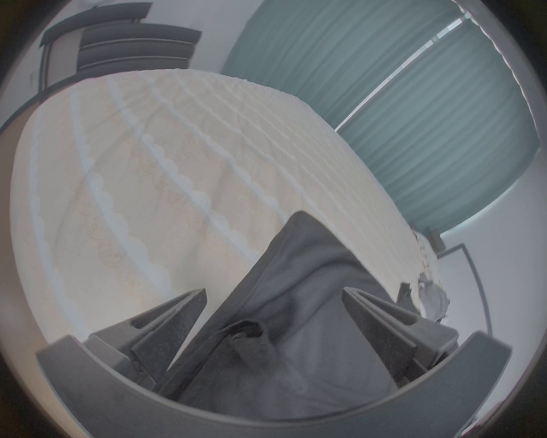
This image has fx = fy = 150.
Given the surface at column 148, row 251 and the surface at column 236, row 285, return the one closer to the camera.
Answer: the surface at column 148, row 251
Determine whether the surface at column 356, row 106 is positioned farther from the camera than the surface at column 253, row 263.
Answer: yes
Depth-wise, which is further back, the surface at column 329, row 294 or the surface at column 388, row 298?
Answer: the surface at column 388, row 298
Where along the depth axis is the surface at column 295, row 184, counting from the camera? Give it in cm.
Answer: 25.7 cm
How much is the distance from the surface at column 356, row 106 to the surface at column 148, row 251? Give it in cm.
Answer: 163.3 cm
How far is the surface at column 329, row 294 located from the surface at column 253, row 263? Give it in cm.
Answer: 10.5 cm
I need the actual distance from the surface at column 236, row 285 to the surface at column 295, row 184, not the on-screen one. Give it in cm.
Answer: 19.2 cm
